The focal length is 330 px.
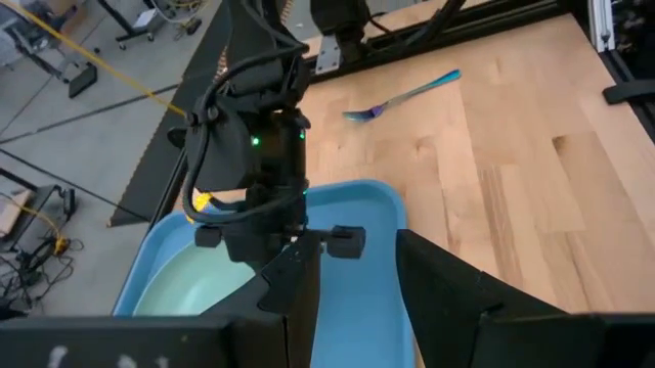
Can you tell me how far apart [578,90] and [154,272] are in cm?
69.2

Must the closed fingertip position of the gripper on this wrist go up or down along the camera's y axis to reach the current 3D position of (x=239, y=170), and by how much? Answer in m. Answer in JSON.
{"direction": "up", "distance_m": 0.032}

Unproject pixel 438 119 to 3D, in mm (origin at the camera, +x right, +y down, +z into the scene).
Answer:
(166, -104, 506)

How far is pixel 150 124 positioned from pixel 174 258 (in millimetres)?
2632

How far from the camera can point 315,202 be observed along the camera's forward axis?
498mm

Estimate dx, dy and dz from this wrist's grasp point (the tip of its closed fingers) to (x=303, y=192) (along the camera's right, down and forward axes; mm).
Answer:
(-35, -13, 207)

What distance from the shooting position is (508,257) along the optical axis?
360mm

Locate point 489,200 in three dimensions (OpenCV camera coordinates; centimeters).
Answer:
(19.5, 1.7, 40.4)

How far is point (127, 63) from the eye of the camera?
12.511ft

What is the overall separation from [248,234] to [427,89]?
40.4 cm

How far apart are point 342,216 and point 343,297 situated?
11.6 centimetres

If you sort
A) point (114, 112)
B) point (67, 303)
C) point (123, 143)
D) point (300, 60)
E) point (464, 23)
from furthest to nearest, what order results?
point (114, 112) → point (123, 143) → point (67, 303) → point (464, 23) → point (300, 60)

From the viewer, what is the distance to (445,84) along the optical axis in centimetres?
54.1

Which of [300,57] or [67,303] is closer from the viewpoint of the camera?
[300,57]

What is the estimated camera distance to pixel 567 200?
0.369 m

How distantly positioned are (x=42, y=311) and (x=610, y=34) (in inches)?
110.12

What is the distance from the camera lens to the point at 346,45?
0.623 meters

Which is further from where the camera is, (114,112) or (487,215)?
(114,112)

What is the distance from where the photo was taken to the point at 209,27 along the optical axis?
11.384 ft

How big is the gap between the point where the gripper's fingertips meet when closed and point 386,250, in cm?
32.0

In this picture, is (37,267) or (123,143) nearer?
(37,267)

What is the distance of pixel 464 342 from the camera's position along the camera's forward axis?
0.063 m

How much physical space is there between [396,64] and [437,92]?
118 mm

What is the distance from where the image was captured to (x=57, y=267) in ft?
7.152

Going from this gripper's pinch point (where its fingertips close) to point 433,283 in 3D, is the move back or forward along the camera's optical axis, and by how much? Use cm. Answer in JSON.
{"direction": "back", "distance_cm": 3.4}

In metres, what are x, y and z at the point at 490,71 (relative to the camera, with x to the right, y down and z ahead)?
(0.254, -0.183, 0.520)

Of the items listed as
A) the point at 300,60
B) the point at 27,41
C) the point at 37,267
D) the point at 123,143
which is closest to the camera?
the point at 300,60
